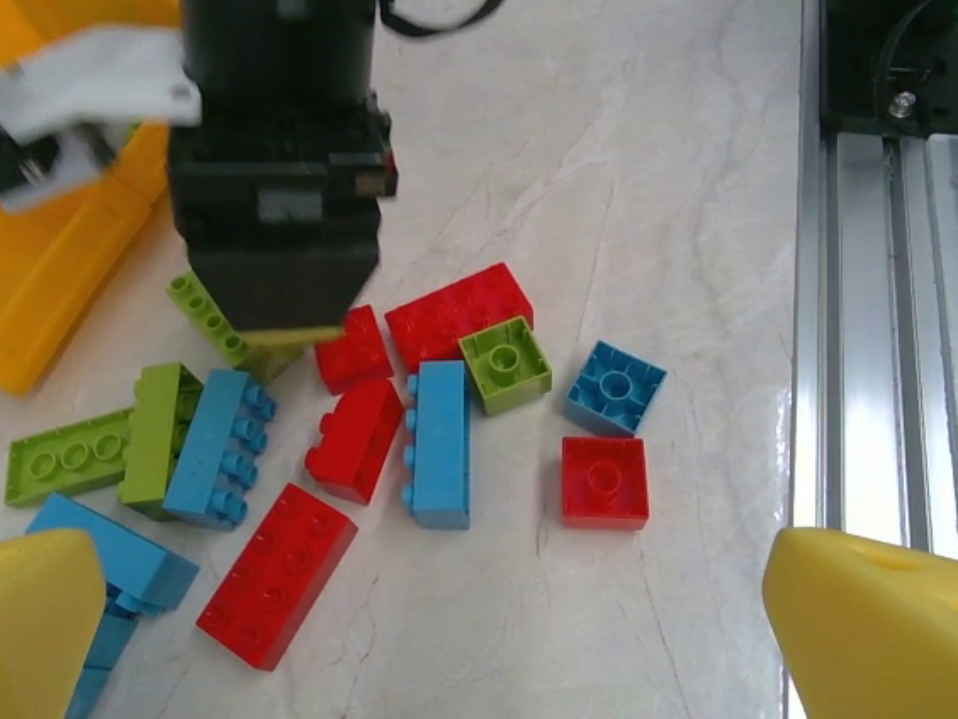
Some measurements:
A person stands opposite the camera, facing it. Is 'reach right from the blue brick seen at column 439, row 456' the right advice for getting the blue lego seen at column 216, row 473?
(A) yes
(B) no
Answer: (A)
If the blue lego seen at column 216, row 473 were mistakenly moved to exactly where the blue brick seen at column 439, row 456 is, would it shift to the right or left?
(A) left
(B) right
Answer: (B)
